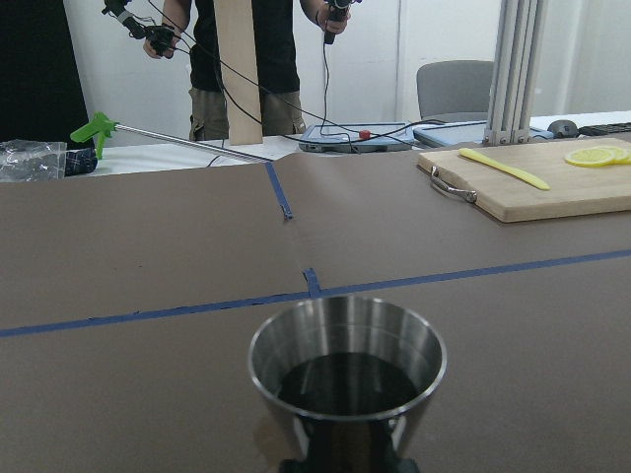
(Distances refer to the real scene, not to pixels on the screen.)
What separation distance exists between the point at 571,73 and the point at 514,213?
2435 millimetres

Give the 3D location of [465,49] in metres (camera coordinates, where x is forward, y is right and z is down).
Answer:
(2.612, 0.854, -1.081)

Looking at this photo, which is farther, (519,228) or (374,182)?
(374,182)

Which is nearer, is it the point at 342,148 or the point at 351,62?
the point at 342,148

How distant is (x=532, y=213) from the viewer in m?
0.469

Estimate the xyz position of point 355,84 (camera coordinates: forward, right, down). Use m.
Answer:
(2.608, 0.224, -0.882)

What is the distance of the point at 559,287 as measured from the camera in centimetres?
35.7

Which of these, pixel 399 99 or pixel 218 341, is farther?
pixel 399 99

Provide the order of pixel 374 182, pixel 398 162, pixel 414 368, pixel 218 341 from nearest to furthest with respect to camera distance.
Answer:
pixel 414 368, pixel 218 341, pixel 374 182, pixel 398 162

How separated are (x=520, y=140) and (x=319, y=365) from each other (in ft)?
2.189

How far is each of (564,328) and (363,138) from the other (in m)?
0.910

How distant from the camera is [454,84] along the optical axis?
87.17 inches

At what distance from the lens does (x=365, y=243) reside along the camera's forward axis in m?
0.440

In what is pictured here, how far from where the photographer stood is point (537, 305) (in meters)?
0.334

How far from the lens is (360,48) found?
2537mm

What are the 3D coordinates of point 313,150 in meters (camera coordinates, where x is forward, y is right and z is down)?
(1.192, -0.008, -0.231)

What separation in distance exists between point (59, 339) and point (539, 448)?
1.003 ft

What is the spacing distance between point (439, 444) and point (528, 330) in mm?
122

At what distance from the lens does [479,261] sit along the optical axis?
0.401 m

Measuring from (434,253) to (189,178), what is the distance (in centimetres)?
38.6

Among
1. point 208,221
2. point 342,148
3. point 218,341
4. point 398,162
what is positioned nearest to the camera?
point 218,341

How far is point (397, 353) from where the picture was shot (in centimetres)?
20.5

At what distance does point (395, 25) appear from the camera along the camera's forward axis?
251.1 centimetres
